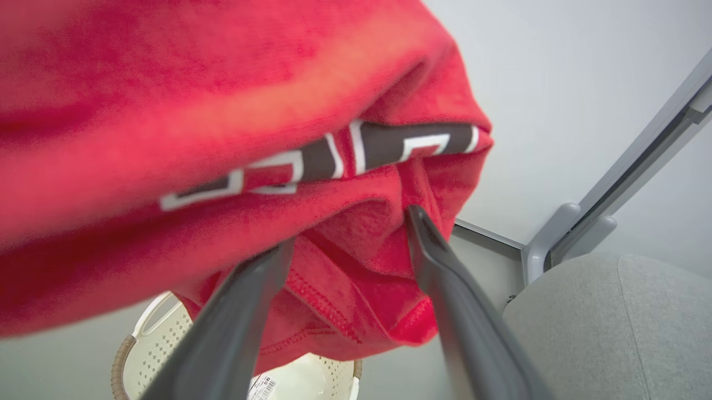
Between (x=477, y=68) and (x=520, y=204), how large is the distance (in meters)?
0.335

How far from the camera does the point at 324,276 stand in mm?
115

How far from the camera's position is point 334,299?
0.387 ft

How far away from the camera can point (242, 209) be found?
69 mm

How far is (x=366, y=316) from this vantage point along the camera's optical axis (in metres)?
0.120

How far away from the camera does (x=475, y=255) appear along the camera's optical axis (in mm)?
755

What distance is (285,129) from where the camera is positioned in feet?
0.193

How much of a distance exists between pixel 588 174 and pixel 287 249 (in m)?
0.681

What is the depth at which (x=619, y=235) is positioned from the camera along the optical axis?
1.915 feet

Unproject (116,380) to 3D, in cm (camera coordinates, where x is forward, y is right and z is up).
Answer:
(32.5, -30.1, -23.3)

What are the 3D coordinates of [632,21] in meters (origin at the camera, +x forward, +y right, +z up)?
(0.389, 0.436, 0.276)

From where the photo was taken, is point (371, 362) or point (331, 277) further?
point (371, 362)

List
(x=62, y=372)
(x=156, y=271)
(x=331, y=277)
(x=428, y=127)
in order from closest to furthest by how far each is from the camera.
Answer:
(x=156, y=271) < (x=428, y=127) < (x=331, y=277) < (x=62, y=372)

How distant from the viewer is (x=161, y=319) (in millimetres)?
385

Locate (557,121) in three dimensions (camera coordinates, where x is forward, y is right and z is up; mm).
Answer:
(513, 396, 148)

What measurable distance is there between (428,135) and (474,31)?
53.5cm

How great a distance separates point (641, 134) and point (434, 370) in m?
0.586

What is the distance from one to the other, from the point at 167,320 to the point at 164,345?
0.047 metres

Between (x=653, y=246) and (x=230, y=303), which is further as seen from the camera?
(x=653, y=246)

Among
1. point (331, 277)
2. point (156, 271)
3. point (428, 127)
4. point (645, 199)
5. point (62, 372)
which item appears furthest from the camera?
point (645, 199)

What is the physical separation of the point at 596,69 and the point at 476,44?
20.6 centimetres

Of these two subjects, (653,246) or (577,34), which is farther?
(653,246)

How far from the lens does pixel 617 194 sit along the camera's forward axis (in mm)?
541
